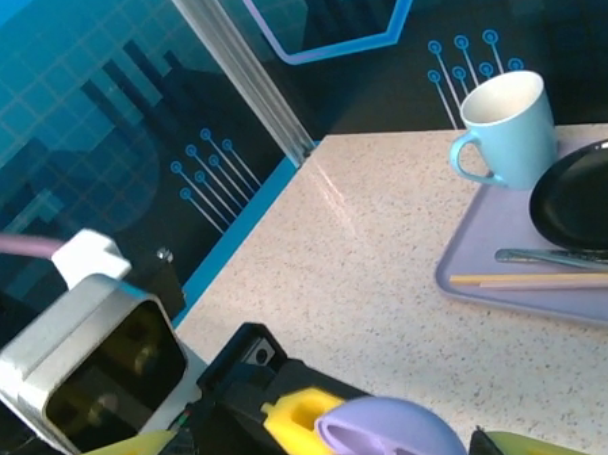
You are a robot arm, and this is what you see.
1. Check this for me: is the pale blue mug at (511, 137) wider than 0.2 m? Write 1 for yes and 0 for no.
0
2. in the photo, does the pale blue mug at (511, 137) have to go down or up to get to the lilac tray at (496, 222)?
down
